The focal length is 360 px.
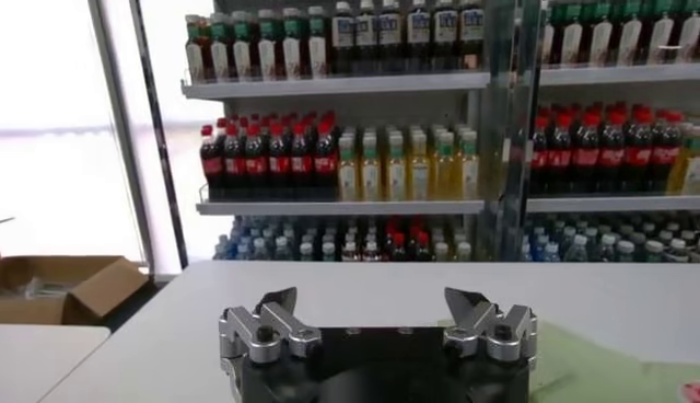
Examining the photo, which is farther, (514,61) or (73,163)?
(73,163)

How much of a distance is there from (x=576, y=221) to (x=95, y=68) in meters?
2.172

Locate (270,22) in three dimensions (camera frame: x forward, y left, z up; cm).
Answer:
(101.6, 23.1, 51.2)

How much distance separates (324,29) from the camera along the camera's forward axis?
3.324 feet

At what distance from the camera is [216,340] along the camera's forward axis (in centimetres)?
42.1

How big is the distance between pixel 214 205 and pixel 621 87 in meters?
1.450

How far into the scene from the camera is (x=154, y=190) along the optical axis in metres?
1.863

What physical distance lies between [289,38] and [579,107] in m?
0.956

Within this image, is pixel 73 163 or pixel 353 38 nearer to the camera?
pixel 353 38

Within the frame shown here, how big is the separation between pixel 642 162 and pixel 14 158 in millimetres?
2721

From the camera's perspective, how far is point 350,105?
1.333 m

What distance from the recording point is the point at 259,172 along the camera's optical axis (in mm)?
1108

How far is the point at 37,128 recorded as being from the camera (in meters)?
1.797

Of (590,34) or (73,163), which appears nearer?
(590,34)

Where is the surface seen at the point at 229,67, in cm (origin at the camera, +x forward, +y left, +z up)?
(106.4, 36.5, 40.2)

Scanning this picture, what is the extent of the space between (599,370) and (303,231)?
1.039 meters

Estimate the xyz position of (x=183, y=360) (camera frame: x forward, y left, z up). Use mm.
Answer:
(391, 185, -173)

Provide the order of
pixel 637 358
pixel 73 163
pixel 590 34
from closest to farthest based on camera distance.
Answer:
pixel 637 358
pixel 590 34
pixel 73 163

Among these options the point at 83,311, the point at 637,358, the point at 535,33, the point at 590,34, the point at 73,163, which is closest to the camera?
the point at 637,358

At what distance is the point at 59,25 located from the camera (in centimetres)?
164.0

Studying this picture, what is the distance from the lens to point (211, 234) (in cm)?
182.3

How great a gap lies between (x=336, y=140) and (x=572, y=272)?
29.13 inches

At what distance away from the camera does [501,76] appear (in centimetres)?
92.3
